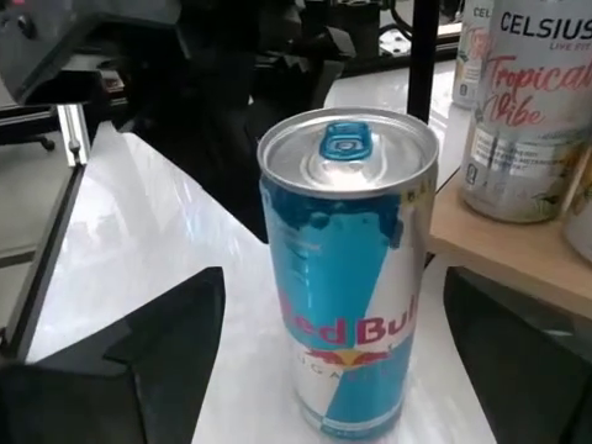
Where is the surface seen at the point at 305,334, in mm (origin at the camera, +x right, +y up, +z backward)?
(3, -38, -136)

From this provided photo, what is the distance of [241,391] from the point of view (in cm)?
20.4

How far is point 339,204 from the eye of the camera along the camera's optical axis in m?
0.098

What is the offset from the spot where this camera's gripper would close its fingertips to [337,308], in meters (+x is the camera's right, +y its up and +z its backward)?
(0.001, -0.008, -0.012)

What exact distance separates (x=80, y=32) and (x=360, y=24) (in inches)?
18.75

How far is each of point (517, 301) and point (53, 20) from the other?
14.3 centimetres

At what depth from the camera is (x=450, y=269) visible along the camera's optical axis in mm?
107

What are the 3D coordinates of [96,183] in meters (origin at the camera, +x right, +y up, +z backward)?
(-0.193, 0.038, -0.387)

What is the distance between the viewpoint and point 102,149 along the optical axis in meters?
0.444

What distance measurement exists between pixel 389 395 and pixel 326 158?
103 millimetres

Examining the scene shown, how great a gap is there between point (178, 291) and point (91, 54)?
85 mm

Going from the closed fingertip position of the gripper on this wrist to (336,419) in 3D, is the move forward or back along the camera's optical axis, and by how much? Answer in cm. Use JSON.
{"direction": "forward", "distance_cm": 5.6}

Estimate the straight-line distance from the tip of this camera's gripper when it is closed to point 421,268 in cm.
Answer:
3.4

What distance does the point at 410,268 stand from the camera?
120mm

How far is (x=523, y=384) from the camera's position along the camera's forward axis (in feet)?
0.251

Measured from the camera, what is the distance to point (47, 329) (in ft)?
0.808

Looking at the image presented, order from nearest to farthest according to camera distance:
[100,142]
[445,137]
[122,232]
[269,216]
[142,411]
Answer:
[142,411] → [269,216] → [122,232] → [445,137] → [100,142]

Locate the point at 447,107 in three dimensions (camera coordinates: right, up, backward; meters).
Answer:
(0.170, 0.128, -0.445)

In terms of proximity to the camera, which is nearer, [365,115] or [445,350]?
[365,115]

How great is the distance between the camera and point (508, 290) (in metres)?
0.087

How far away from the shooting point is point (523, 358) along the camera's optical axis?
7.6cm

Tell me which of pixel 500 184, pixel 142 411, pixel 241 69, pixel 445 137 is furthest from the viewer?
pixel 445 137

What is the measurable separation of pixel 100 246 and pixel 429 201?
274 mm

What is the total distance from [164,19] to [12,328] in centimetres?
23.0

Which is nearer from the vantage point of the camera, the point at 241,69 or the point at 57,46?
the point at 57,46

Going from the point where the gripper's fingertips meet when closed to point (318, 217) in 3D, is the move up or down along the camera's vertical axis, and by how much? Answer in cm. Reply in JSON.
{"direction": "up", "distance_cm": 1.9}

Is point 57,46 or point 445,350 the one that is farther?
point 445,350
